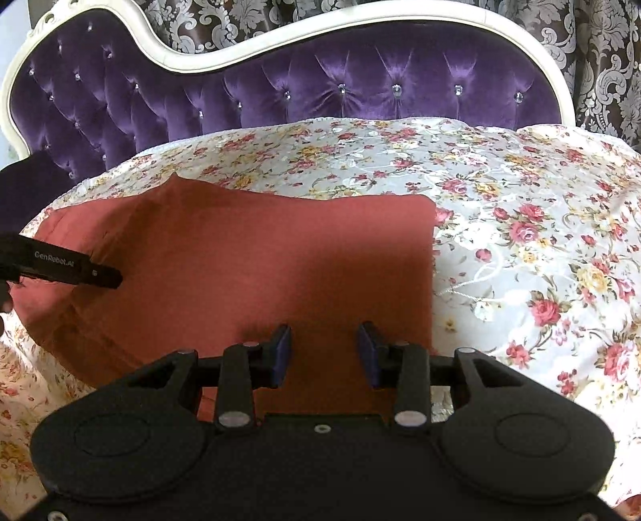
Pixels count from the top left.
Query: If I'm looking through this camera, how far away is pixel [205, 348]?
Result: 0.147 meters.
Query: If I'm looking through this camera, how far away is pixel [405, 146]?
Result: 0.342 meters.
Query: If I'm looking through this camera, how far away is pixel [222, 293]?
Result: 0.175 meters.
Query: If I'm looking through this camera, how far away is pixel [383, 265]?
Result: 0.167 meters.
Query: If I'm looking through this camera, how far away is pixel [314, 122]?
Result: 0.431 meters.
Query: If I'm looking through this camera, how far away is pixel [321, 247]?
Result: 0.184 meters.
